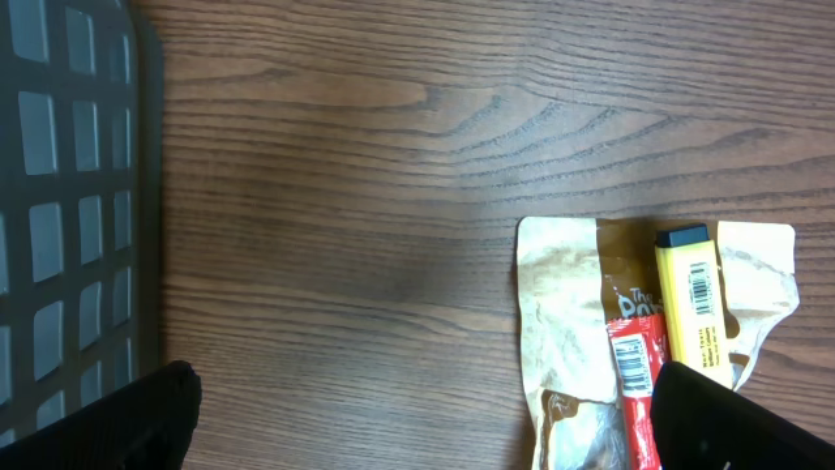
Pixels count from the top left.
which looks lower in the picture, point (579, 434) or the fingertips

point (579, 434)

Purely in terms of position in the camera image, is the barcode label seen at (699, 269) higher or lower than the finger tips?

higher

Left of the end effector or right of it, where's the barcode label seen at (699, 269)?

right

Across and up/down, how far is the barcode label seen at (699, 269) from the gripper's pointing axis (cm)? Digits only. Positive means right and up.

[13.7, -3.2]

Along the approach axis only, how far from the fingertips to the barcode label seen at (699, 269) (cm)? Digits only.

10.5

